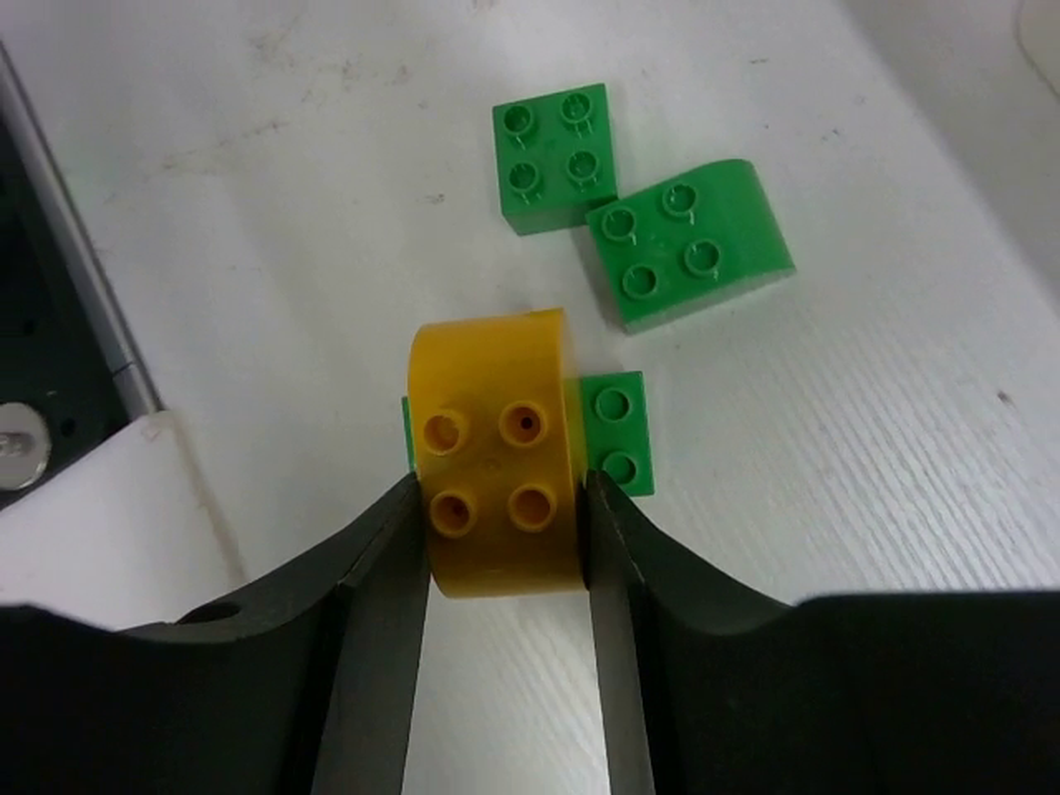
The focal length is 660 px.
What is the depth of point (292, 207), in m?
0.21
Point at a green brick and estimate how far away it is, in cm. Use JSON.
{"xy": [554, 136], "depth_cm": 17.2}
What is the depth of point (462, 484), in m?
0.13
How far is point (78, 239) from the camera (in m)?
0.23
